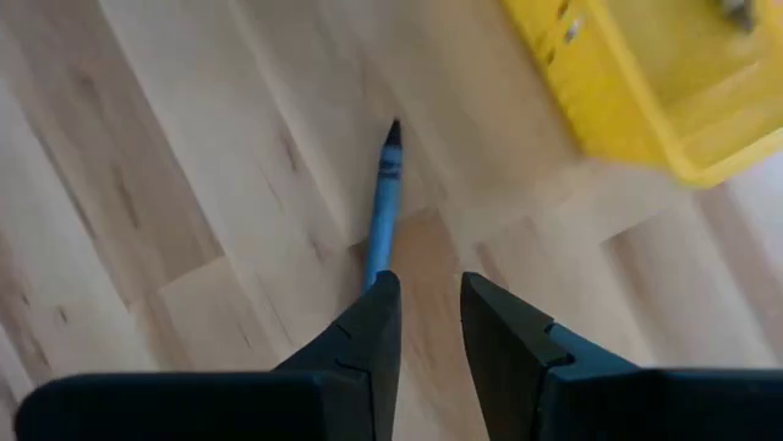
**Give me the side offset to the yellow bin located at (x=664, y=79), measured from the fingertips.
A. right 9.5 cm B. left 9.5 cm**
A.

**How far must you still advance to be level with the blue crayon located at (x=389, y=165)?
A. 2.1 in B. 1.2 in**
A.

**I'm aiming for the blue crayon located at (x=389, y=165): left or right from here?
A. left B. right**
A.

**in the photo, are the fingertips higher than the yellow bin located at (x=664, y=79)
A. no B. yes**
A.

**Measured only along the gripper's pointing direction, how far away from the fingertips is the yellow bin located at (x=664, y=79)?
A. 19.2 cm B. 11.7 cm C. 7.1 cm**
C.

